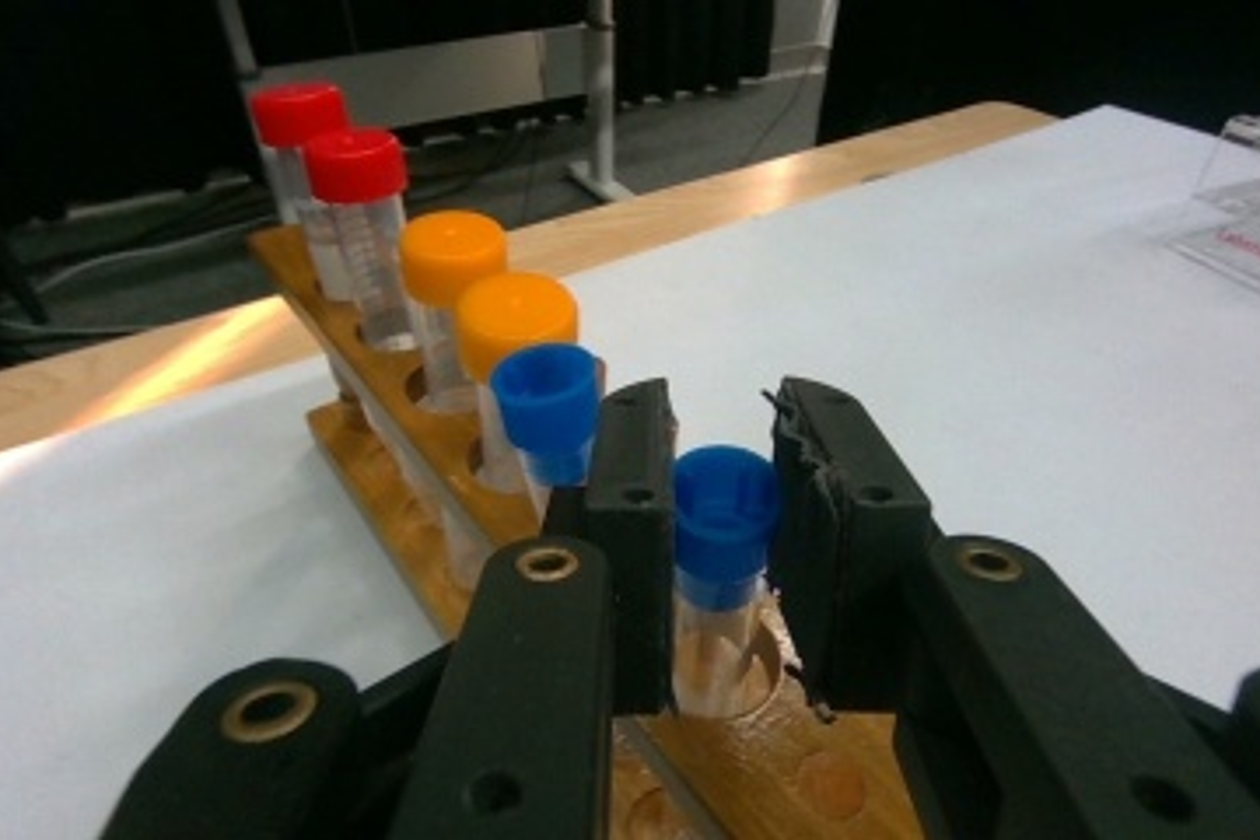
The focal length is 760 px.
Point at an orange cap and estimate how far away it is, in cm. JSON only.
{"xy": [512, 306], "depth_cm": 13.2}
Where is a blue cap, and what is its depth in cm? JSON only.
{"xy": [726, 477], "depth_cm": 9.7}
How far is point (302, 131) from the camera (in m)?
0.183
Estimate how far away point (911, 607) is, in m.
0.073
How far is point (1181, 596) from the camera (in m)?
0.245
